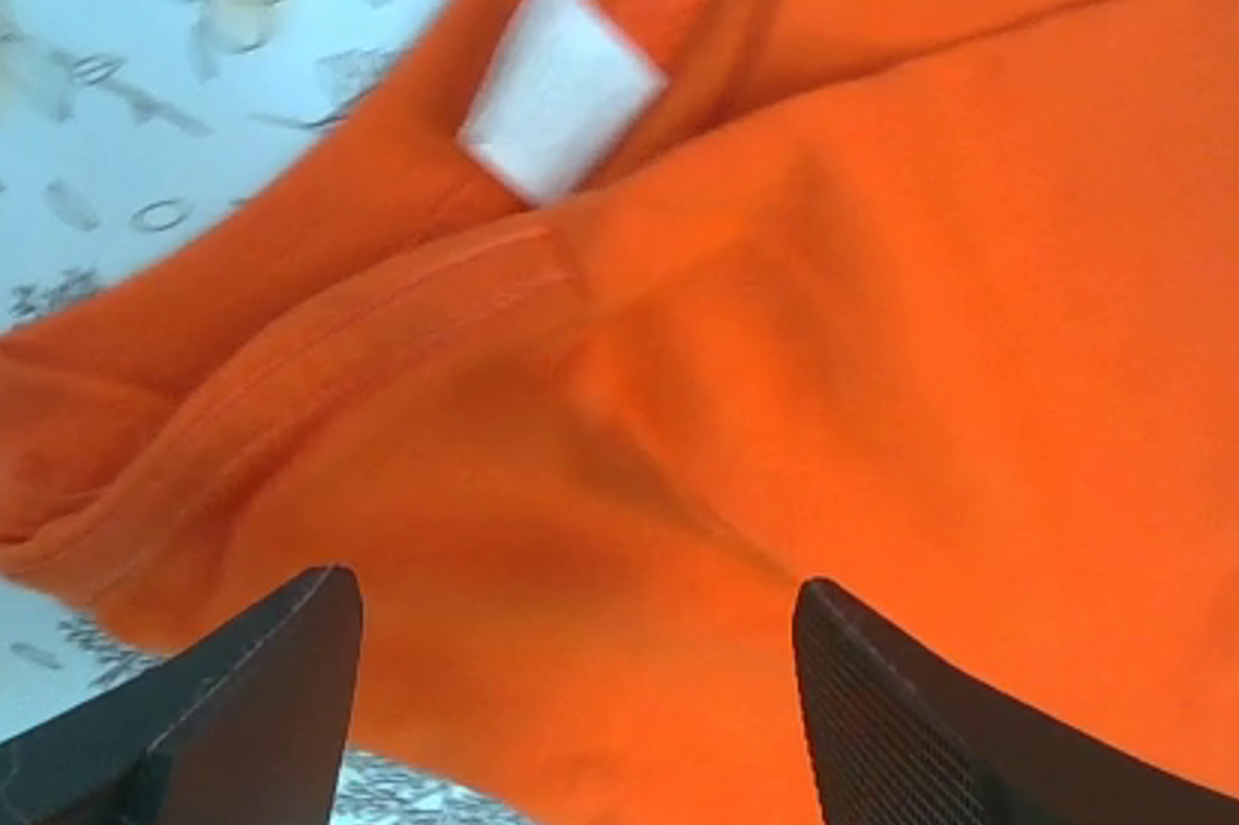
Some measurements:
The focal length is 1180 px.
<question>Locate the small white label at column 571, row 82 first; is the orange cloth at column 1063, row 271 on its left or right side in the image?</question>
<answer>Right.</answer>
<question>is the small white label too wide for a gripper opening of 0.5 inches? (Y/N)</question>
<answer>Y.</answer>
<question>If the orange cloth at column 1063, row 271 is your reference, is the small white label up or down in this image?</question>
<answer>Up.</answer>
